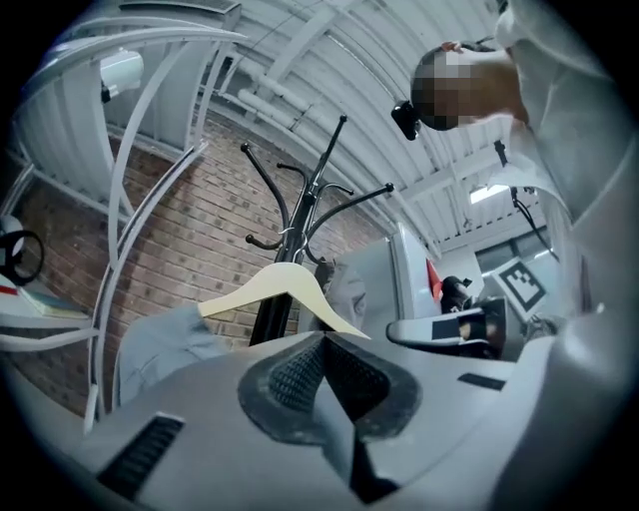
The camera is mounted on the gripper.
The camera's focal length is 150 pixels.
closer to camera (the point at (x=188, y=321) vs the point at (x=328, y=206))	The point at (x=188, y=321).
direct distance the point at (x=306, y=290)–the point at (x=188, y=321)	0.165 m.
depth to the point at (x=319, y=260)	0.358 m.
